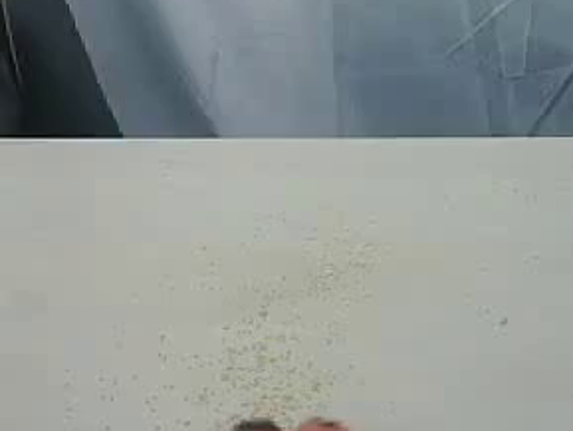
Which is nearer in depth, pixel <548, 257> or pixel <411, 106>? Pixel <548, 257>.
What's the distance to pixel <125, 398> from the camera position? 0.444 m.
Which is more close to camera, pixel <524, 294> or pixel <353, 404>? Pixel <353, 404>.
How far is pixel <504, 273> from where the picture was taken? 0.528 m.
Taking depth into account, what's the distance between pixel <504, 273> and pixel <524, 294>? 0.022 m.
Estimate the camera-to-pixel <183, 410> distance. 0.436 m.
